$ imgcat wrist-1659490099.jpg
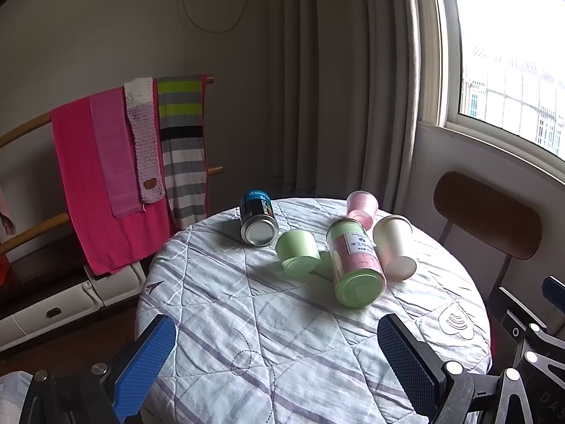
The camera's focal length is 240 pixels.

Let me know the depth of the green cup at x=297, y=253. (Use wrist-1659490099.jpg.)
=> Roughly 33.0cm.
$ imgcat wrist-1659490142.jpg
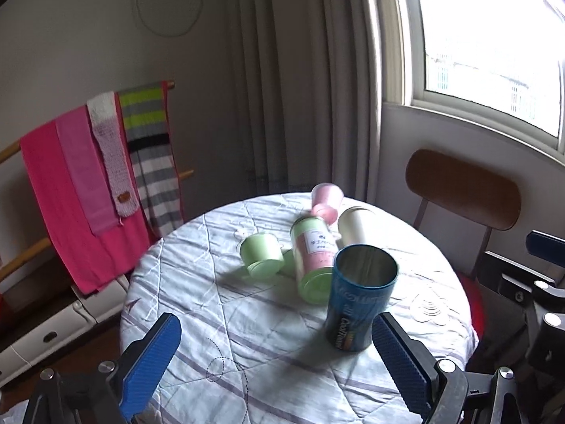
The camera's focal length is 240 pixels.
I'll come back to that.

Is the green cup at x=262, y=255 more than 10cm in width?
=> No.
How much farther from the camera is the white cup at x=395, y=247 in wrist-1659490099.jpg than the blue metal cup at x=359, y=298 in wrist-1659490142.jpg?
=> 12.8cm.
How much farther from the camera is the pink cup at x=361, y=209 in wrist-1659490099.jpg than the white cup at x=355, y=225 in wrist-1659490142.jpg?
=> 7.1cm.
